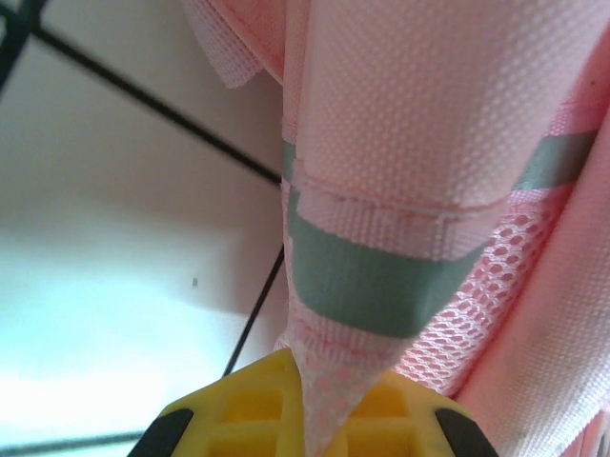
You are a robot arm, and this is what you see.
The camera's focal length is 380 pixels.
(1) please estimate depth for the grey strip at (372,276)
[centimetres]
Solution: Estimated at 5.3 centimetres.
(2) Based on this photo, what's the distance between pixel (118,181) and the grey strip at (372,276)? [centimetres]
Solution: It's about 7.6 centimetres.
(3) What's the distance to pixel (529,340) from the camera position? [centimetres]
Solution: Depth: 7.6 centimetres.
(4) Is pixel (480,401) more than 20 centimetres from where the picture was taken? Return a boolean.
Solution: False
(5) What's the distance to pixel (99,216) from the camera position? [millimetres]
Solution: Close to 98 millimetres.
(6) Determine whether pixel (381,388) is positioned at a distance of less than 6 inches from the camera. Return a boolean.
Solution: True
